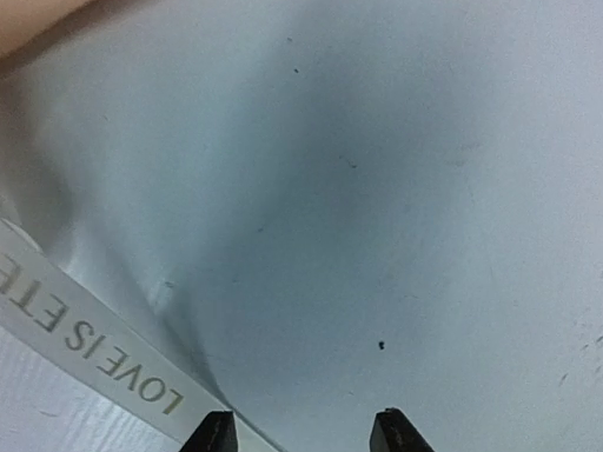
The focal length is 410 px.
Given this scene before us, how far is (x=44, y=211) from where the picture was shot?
12.6 centimetres

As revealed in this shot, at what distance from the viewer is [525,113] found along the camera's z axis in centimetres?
16.7

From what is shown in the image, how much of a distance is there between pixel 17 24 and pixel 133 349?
0.11m

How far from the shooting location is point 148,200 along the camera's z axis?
13.4cm

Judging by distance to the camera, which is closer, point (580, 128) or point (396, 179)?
point (396, 179)

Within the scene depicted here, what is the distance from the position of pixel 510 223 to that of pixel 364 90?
3.38 inches

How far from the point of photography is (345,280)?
5.80 inches

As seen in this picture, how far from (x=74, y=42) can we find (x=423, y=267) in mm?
163

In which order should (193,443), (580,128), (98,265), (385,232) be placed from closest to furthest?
(193,443) < (98,265) < (385,232) < (580,128)

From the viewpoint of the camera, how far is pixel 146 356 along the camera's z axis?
0.434 ft

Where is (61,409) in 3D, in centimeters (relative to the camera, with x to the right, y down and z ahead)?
(-9.1, 6.9, 12.5)

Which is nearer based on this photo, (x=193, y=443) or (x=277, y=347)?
(x=193, y=443)

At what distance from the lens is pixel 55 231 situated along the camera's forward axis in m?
0.13

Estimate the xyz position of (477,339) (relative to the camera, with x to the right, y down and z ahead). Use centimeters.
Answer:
(7.5, 4.9, 15.8)

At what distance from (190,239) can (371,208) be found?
6.7cm

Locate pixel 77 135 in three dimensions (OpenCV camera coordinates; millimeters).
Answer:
(-81, -33, 129)

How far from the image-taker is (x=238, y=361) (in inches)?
5.47

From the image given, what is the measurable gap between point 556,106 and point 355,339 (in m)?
0.15

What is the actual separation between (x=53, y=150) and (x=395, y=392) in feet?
0.53

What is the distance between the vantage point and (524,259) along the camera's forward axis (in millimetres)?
164

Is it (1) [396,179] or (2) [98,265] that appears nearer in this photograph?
(2) [98,265]

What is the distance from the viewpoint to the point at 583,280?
173 millimetres

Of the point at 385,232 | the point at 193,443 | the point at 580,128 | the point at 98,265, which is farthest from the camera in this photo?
the point at 580,128
